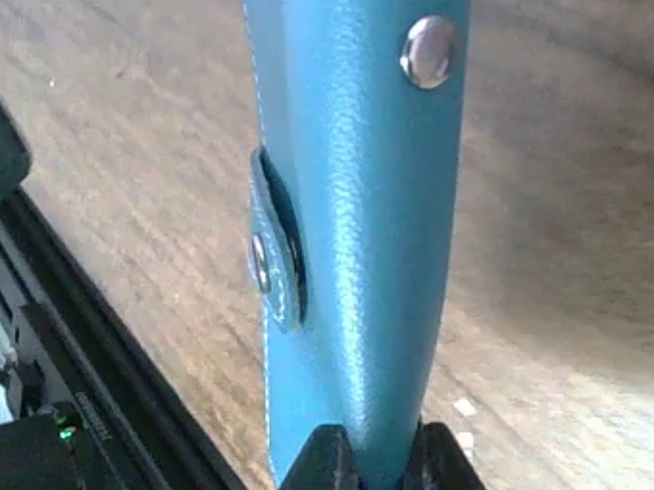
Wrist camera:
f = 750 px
* **less depth (the spot at pixel x=95, y=22 vs the spot at pixel x=181, y=173):** the spot at pixel x=181, y=173
* **distance between the spot at pixel x=147, y=391 and the spot at pixel x=181, y=173:** 9.9 centimeters
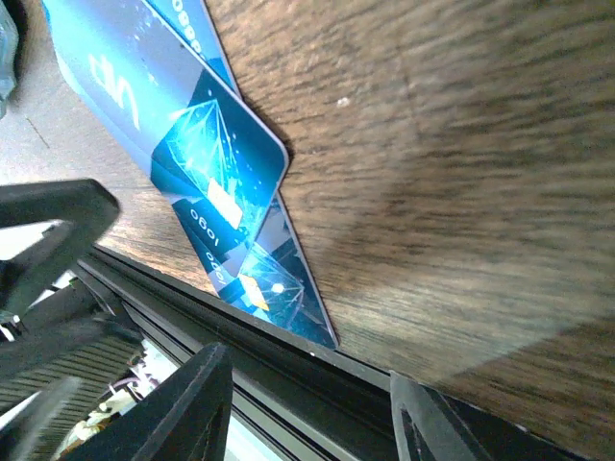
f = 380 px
* **less depth (the spot at pixel x=338, y=447 vs the spot at pixel x=287, y=393):** the spot at pixel x=338, y=447
* **distance between the spot at pixel x=212, y=144 and the spot at pixel x=338, y=447:** 9.7 centimeters
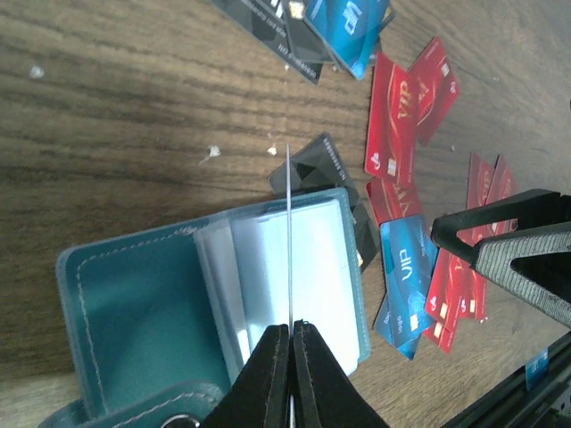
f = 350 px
* **less depth (the spot at pixel x=240, y=86 vs the spot at pixel x=550, y=267):** the spot at pixel x=240, y=86
* **distance between the spot at pixel x=66, y=133 and the spot at pixel x=550, y=267:** 25.0 centimeters
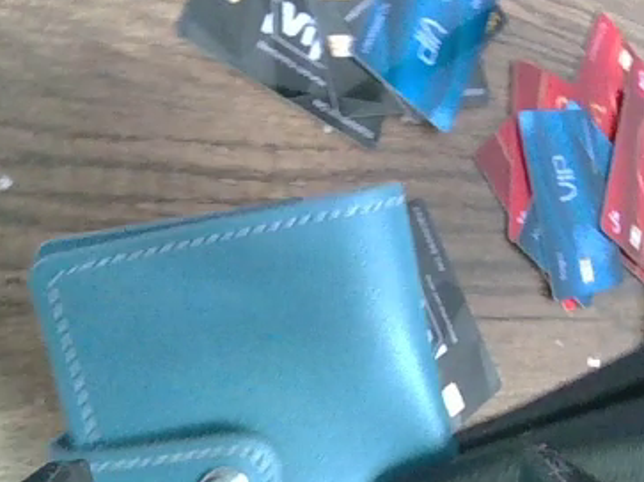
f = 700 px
* **less depth (the spot at pixel x=361, y=176 vs the spot at pixel x=543, y=188):** the spot at pixel x=361, y=176
* **distance between the spot at pixel x=361, y=176 and the spot at pixel x=270, y=31:** 6.1 centimeters
